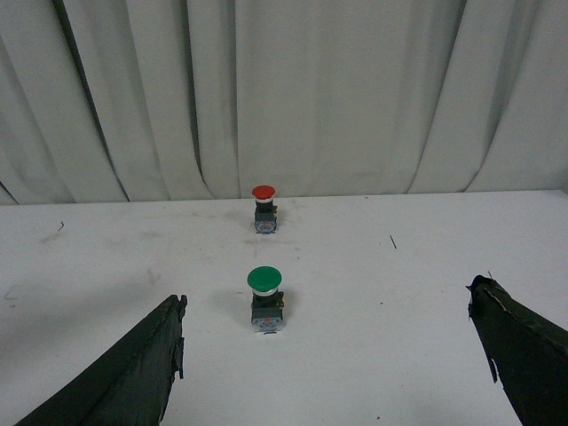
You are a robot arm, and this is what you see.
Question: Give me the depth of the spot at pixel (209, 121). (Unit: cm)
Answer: 60.6

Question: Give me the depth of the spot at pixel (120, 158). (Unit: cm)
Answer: 65.1

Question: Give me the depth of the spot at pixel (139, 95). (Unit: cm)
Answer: 58.5

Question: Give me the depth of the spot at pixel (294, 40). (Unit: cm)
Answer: 53.7

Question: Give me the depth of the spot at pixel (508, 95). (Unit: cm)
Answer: 58.3

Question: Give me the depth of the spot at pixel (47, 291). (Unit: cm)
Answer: 49.6

